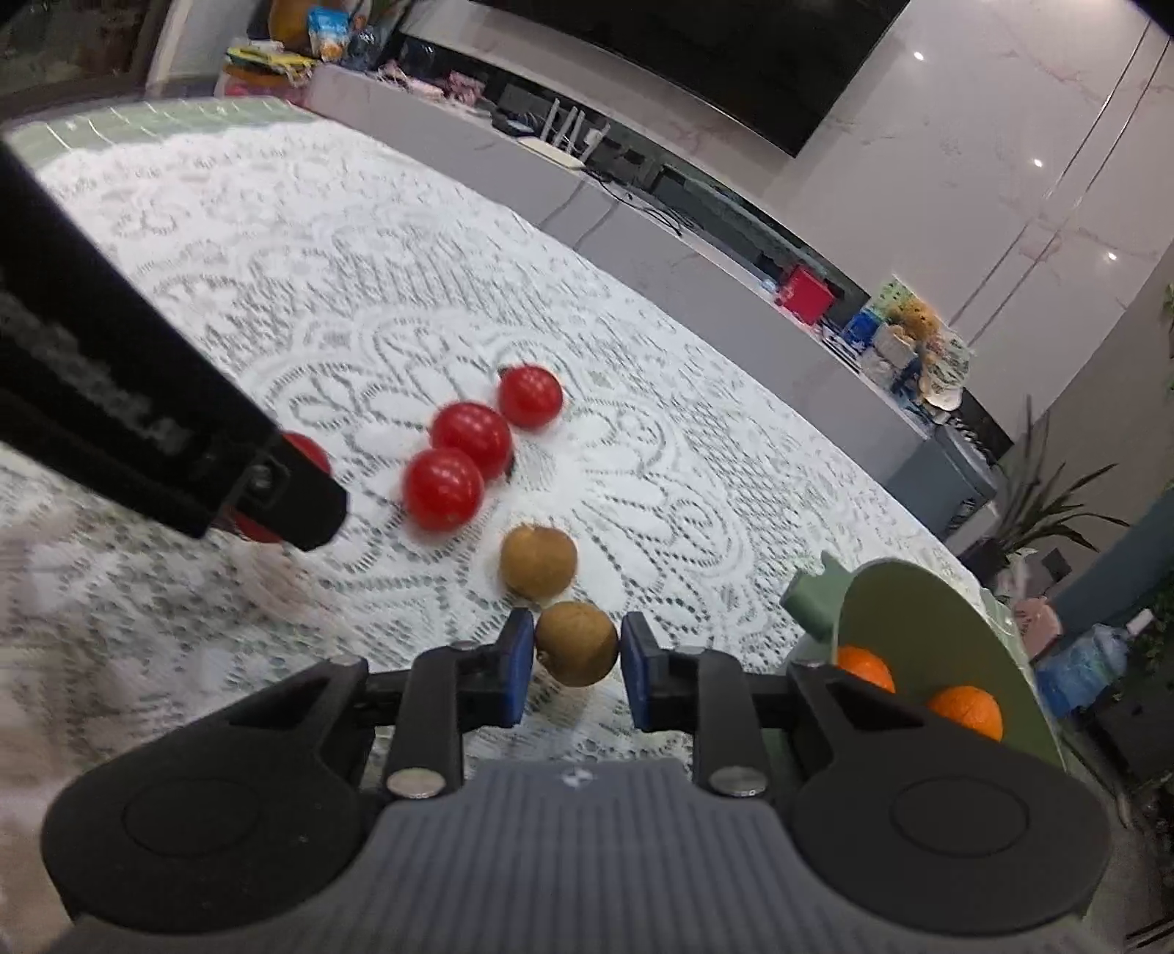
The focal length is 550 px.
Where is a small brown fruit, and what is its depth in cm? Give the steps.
Location: (577, 641)
Edges: (576, 602), (576, 686)
Size in pixels = 686 - 602 = 84 px
Actual size ~ 2.3 cm
Depth = focal length * actual size / size in pixels = 550 * 2.3 / 84 = 15.1 cm
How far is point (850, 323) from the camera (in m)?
1.52
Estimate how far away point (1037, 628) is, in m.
1.45
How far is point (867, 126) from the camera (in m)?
1.19
